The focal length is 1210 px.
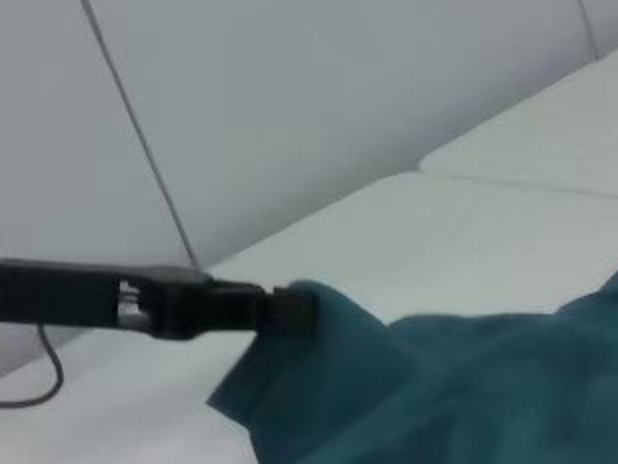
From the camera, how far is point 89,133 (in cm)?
87.4

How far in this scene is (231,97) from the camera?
36.00 inches

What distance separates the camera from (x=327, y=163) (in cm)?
95.6

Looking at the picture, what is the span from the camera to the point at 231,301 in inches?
21.28

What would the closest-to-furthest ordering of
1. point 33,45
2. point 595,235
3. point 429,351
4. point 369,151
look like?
point 429,351 < point 595,235 < point 33,45 < point 369,151

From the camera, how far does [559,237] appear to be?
2.274 ft

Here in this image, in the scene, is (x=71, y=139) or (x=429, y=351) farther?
(x=71, y=139)

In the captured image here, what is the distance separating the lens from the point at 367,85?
95.8 centimetres

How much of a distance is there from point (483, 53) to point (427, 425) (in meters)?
0.56

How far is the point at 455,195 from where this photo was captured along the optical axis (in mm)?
826

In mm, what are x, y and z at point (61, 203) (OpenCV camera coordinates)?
(-181, -21, 874)

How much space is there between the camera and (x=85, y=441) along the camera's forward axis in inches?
26.56

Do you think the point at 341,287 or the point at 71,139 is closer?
the point at 341,287

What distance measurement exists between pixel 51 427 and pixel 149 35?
31.0 centimetres

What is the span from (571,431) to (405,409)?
0.247ft

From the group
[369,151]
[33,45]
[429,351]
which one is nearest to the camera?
[429,351]

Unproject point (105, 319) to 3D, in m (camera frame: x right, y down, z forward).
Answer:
(-0.089, 0.038, 0.525)

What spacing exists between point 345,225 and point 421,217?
0.07m

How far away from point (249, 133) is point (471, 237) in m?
0.24

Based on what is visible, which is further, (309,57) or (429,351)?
(309,57)

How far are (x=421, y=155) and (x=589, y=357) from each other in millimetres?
492

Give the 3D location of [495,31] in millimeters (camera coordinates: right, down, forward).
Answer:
(152, -165, 996)

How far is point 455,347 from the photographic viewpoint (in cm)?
55.3
